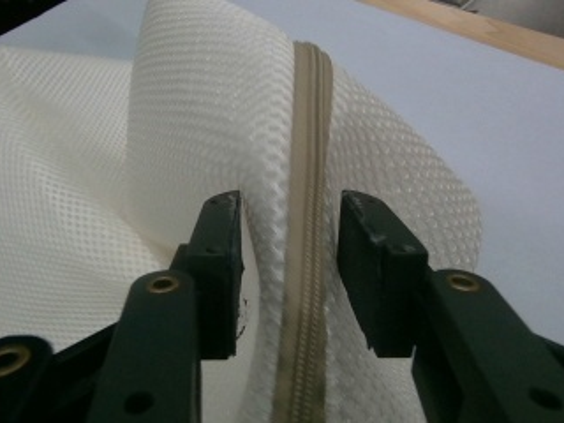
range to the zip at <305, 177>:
103 mm.
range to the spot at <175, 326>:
60 mm.
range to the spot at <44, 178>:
222 mm.
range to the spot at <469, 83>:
339 mm.
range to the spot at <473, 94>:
330 mm.
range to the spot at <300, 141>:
106 mm.
